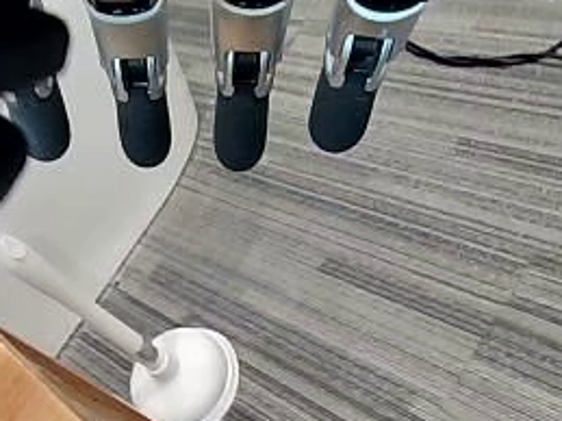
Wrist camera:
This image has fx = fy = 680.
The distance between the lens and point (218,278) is 82 centimetres.
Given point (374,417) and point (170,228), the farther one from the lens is point (170,228).
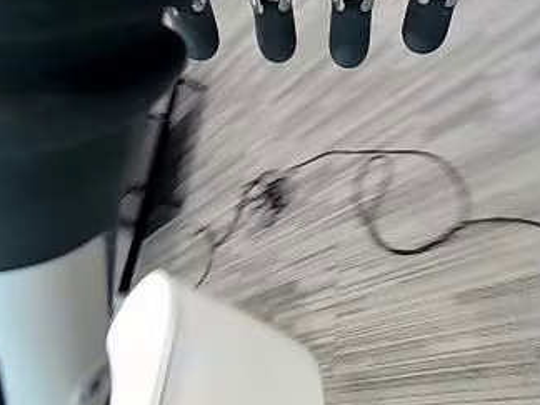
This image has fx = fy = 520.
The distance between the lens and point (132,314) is 102 centimetres.
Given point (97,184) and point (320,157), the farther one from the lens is point (320,157).
